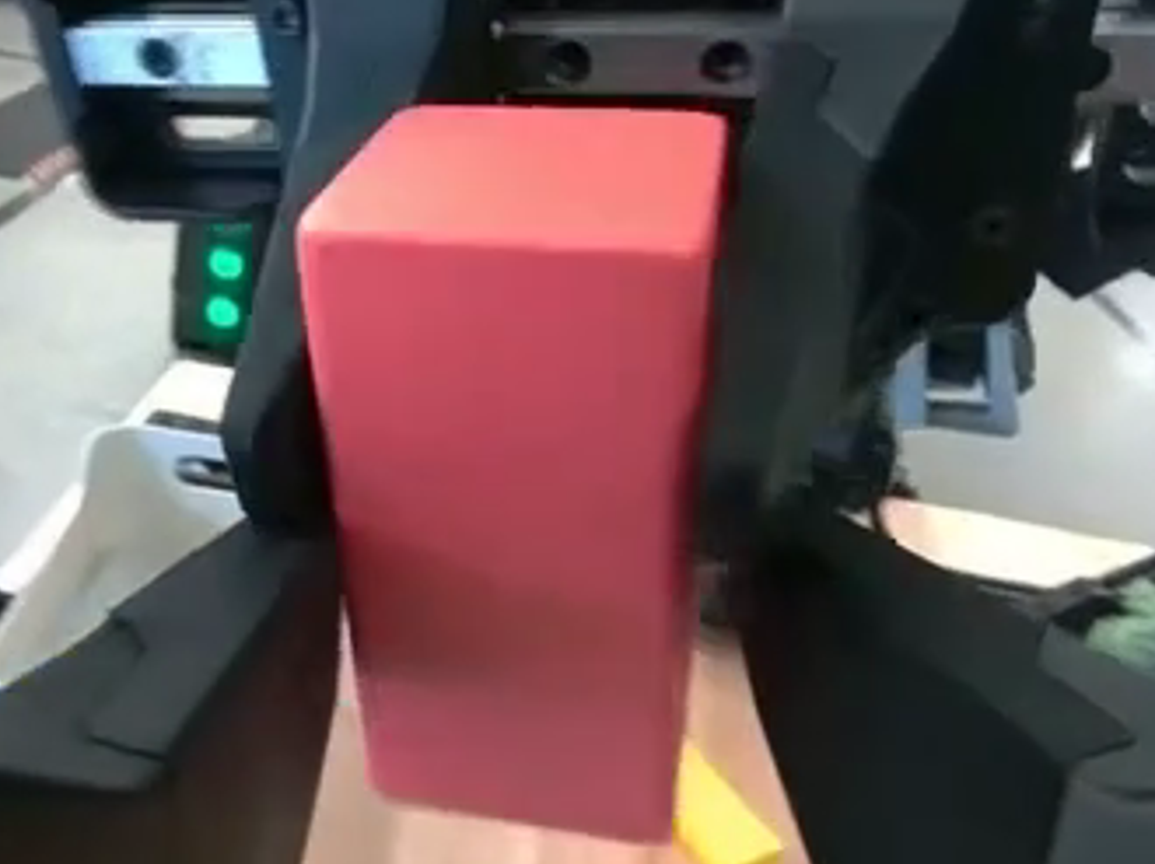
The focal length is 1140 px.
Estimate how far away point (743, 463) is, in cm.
8.9
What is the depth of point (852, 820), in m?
0.082
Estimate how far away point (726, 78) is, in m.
0.150
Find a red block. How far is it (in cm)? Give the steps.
Position in the image: (502, 449)
Opposite edges: (326, 453), (692, 479)
Apparent span = sqrt((692 - 326)^2 + (479 - 453)^2) = 367 px
Real span ≈ 2.9 cm
Distance = focal length * real span / apparent span = 1140 * 2.9 / 367 = 9.0 cm
